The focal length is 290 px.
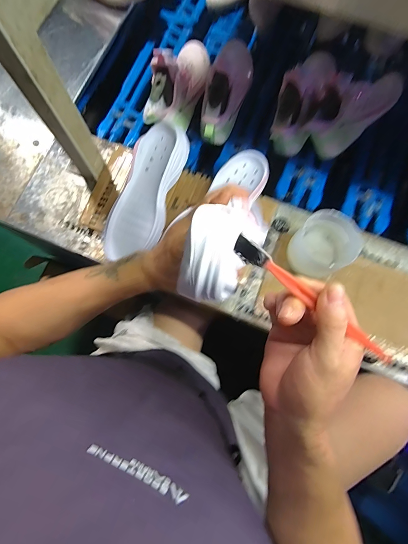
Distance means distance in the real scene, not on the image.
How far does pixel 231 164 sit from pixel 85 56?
41.8 cm

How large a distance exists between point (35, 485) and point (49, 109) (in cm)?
42.6

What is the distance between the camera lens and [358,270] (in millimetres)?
520

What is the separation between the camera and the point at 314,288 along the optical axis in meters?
0.23

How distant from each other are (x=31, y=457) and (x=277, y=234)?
18.78 inches

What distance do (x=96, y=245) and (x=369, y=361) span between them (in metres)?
0.52

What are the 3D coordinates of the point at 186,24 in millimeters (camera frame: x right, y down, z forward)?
(-43, -601, 708)

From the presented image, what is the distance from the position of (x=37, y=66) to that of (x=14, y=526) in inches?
17.20

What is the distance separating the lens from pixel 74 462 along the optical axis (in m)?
0.20

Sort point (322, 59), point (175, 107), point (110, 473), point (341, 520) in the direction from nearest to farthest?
point (110, 473) < point (341, 520) < point (175, 107) < point (322, 59)

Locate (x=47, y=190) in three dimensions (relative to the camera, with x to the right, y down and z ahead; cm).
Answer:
(-30.4, -15.8, 56.5)

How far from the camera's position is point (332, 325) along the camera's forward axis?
221 mm

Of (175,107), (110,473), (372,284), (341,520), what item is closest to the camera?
(110,473)

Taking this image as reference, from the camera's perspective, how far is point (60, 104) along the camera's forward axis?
40.3 cm

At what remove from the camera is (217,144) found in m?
0.63

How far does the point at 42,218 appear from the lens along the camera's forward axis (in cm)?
55.1

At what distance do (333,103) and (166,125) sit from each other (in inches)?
13.12

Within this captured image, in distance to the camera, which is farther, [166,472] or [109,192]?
[109,192]

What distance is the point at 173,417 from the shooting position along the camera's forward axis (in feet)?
0.94

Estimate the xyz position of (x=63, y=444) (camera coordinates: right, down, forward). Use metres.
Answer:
(-0.101, 0.125, 0.210)

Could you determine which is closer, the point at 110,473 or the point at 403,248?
the point at 110,473

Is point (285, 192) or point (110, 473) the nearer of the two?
point (110, 473)

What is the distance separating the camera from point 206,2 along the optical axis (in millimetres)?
724
